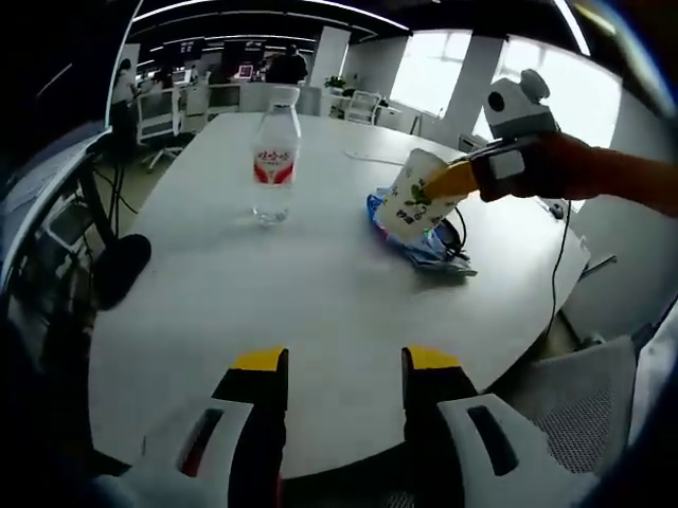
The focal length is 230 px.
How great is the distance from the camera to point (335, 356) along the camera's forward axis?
177 millimetres

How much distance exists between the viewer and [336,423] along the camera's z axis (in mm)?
133

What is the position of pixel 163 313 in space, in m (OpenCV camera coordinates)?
(-0.173, 0.058, 0.154)

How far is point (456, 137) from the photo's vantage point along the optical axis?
61.11 inches

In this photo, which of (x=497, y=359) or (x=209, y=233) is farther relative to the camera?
(x=209, y=233)

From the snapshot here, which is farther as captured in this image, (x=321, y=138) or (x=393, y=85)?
(x=393, y=85)

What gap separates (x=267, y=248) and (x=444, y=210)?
0.640 ft

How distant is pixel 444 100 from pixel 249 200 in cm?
378.0

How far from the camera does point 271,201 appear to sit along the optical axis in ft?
0.84

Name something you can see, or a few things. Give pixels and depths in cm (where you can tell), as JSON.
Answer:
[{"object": "white table", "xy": [318, 307], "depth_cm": 21.0}, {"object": "water bottle", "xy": [275, 157]}, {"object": "paper cup", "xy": [414, 196], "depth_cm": 18.7}]

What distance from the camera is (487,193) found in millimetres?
161

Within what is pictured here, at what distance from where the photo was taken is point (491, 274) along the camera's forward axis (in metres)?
0.32

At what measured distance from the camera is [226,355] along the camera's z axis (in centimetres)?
15.1

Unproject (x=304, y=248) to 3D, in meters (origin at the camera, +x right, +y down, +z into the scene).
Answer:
(-0.049, -0.005, 0.266)

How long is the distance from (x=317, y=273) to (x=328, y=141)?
0.53 meters

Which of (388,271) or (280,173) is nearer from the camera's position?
(280,173)

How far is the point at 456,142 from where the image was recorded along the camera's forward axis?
61.76 inches

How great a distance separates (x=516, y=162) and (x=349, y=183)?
32.8 cm
